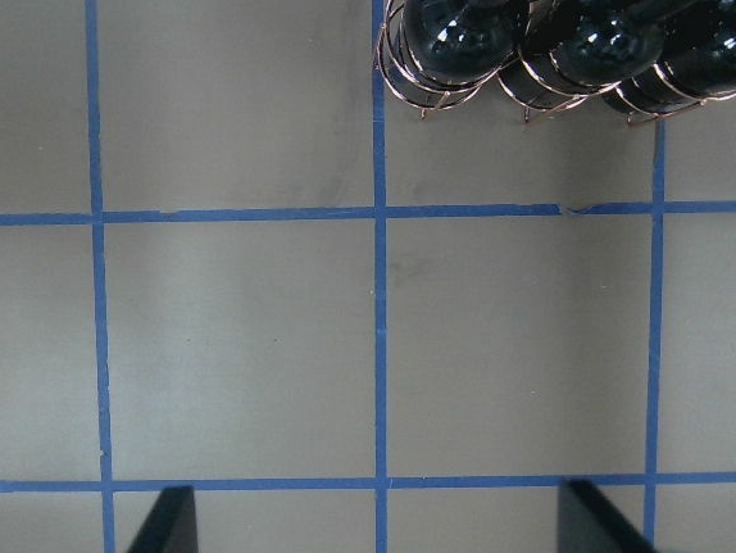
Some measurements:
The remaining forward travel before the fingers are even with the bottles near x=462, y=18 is 176 mm.
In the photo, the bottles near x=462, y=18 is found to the right of the gripper.
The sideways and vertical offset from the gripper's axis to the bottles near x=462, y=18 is 59 mm to the right and 182 mm up.
